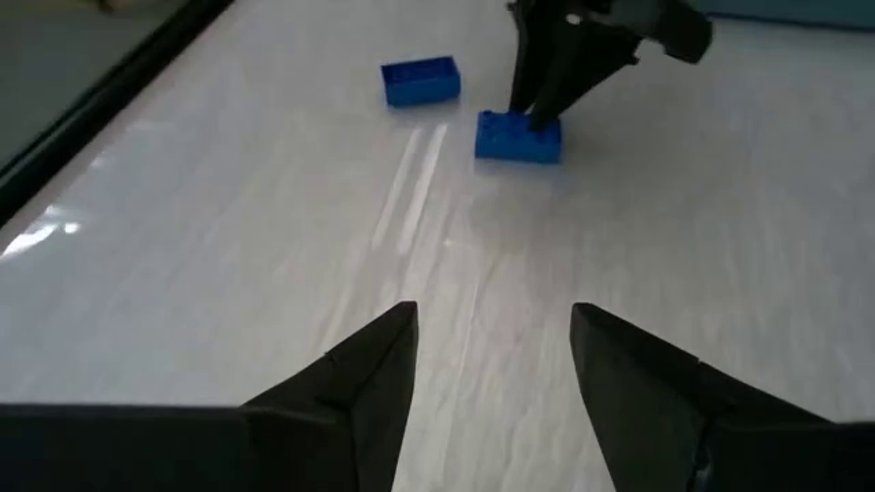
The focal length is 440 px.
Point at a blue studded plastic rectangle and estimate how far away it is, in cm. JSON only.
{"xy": [424, 81], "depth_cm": 36.7}
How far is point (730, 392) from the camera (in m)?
0.064
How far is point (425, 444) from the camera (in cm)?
23.0
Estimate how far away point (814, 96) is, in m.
0.391
